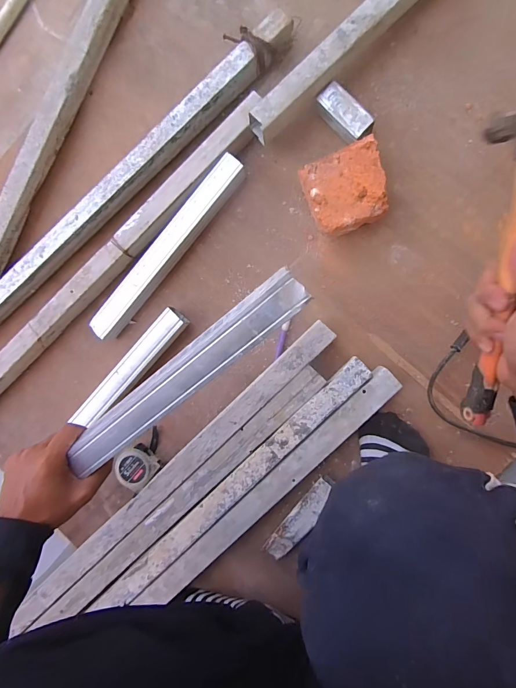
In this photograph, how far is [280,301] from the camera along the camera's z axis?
1.030 feet

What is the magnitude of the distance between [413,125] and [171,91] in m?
0.387

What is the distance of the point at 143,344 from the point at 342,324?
1.023 feet

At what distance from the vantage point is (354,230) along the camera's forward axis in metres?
0.532

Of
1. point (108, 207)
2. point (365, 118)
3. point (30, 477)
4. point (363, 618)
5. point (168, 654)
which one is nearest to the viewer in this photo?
point (363, 618)

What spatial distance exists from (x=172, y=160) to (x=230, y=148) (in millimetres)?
97

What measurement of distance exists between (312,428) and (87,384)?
15.27 inches

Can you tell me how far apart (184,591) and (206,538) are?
0.331 ft

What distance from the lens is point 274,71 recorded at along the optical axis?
552mm

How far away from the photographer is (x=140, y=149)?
0.536 meters

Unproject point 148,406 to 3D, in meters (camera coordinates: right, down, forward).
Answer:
(-0.111, 0.064, 0.354)

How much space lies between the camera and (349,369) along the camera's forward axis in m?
0.496

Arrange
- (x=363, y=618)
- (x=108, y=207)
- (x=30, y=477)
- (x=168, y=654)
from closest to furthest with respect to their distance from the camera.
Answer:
(x=363, y=618) < (x=168, y=654) < (x=30, y=477) < (x=108, y=207)

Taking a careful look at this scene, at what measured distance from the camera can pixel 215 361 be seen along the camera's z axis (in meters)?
0.337

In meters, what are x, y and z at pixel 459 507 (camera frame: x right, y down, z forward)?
(0.092, 0.074, 0.159)

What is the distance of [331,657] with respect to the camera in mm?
152

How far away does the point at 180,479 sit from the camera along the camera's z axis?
0.537 meters

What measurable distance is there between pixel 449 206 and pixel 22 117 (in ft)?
2.389

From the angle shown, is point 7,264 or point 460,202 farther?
point 7,264

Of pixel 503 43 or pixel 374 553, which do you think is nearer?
pixel 374 553

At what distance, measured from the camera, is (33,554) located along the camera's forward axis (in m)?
0.352

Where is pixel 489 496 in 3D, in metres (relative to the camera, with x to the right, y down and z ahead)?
(0.111, 0.073, 0.168)

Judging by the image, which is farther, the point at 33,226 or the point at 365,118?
the point at 33,226
